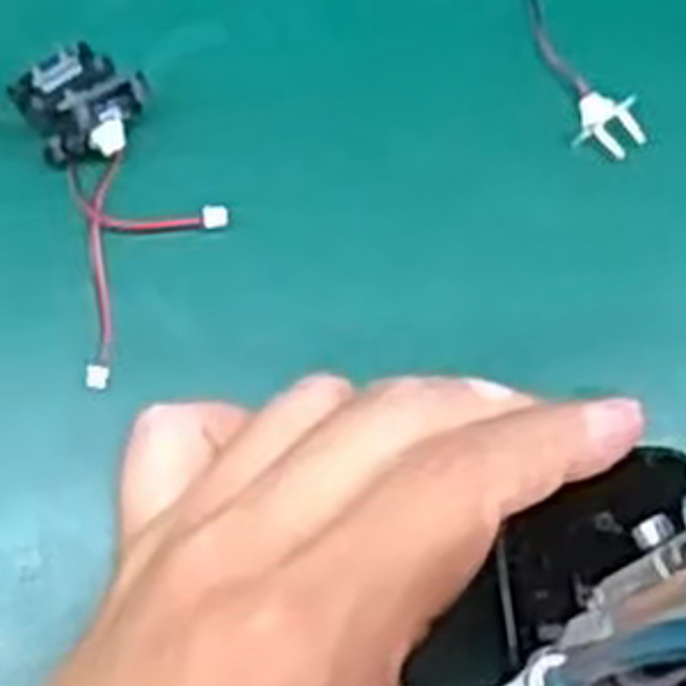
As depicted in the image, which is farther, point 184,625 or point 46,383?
point 46,383

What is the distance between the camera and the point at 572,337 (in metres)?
0.40

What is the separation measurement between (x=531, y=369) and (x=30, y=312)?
4.47 inches

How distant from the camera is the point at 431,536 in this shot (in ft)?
1.02

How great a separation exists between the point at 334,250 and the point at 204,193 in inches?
1.27

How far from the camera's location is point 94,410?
0.38 metres

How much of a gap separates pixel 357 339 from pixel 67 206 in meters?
0.07

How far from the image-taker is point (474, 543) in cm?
31.7

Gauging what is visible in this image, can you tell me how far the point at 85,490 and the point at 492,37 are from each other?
0.14m

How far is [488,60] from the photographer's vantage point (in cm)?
40.8

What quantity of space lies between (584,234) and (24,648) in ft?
0.52

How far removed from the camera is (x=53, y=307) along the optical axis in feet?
1.26

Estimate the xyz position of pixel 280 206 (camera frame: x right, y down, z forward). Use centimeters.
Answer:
(-1.4, -3.1, 39.4)

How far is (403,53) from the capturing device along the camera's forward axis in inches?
15.96

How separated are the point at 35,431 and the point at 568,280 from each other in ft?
0.41

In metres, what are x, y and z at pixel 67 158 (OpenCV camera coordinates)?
(-0.061, -0.041, 0.385)

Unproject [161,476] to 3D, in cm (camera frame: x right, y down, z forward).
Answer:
(-3.8, 2.8, 35.9)

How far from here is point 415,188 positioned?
0.40m

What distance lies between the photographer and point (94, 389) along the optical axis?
38.1 centimetres
